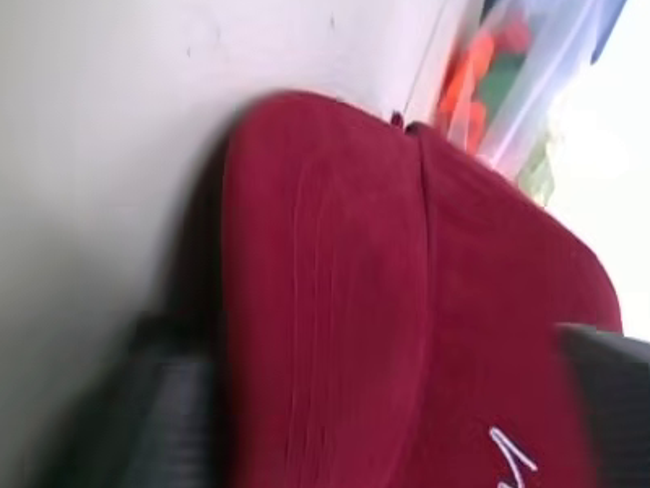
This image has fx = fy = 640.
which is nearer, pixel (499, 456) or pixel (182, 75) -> Pixel (182, 75)
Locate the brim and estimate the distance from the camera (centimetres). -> (332, 431), 9.0 centimetres
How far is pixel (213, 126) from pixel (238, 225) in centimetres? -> 1.9 centimetres
